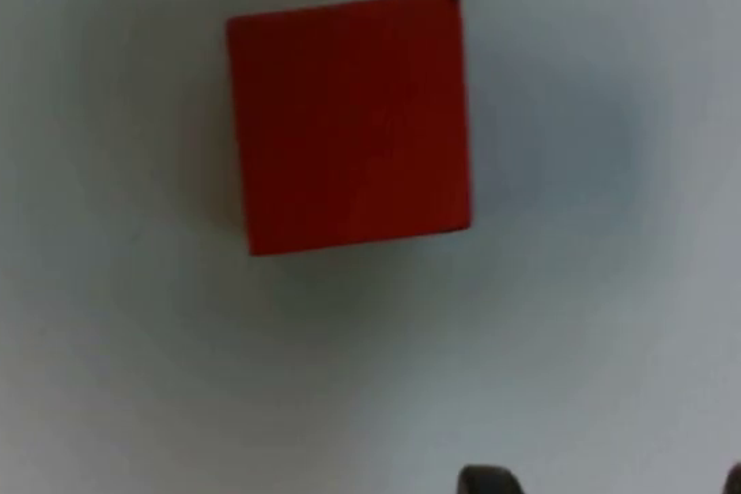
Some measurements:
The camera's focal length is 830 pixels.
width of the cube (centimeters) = 5.0
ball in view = N.
